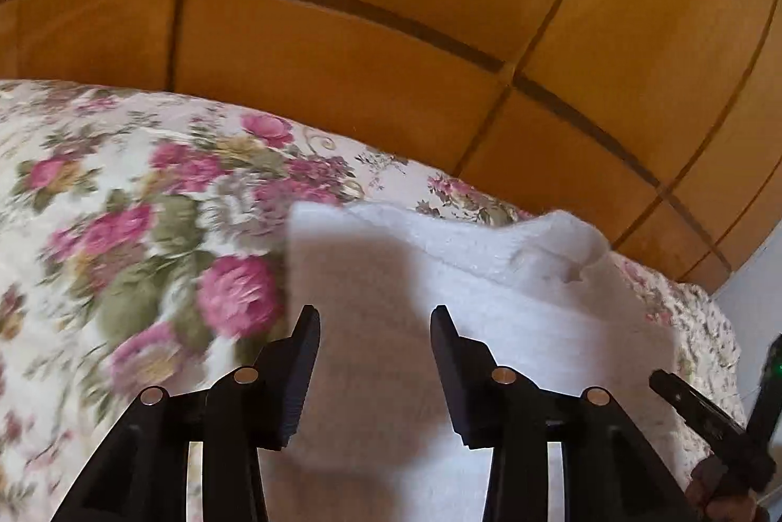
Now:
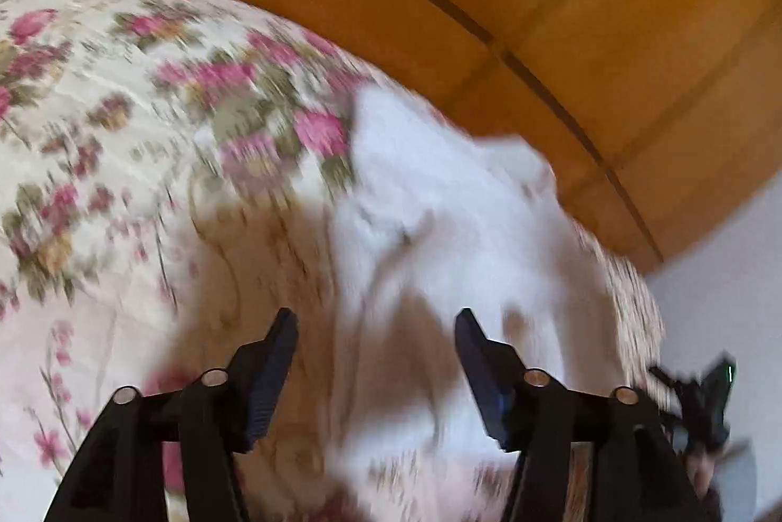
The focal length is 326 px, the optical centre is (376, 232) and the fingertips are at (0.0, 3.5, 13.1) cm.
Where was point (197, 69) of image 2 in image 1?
[84, 233]
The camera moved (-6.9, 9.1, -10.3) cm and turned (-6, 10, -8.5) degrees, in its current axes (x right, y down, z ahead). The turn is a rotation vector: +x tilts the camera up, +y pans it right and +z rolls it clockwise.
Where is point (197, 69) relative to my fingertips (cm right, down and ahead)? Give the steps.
In image 1: (84, 233)
Lens distortion: too large to triangulate
Depth by eye ≈ 22.1 cm
Right of the camera ≈ -15.3 cm
Down from the camera ≈ -13.9 cm
Offset = (right, down, depth) − fingertips = (-15.3, -13.9, 22.1) − (0.0, 3.5, 13.1) = (-15.3, -17.4, 9.0) cm
If I closed now, would that point be between the fingertips? no
